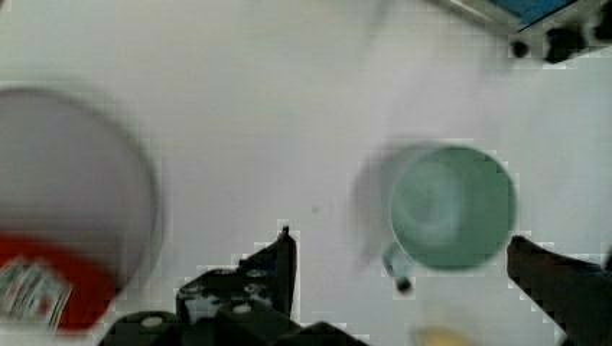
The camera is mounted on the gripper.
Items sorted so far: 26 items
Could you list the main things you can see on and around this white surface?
green cup, pale round object, red item, black gripper parts

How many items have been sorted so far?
26 items

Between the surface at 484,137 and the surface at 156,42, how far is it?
34.5 cm.

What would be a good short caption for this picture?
Overhead view of a tabletop from a gripper

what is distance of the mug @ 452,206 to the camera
44.8 cm.

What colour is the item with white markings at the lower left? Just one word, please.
red

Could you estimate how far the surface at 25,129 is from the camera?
43.2 cm.

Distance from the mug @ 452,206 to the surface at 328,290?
15.0 cm.

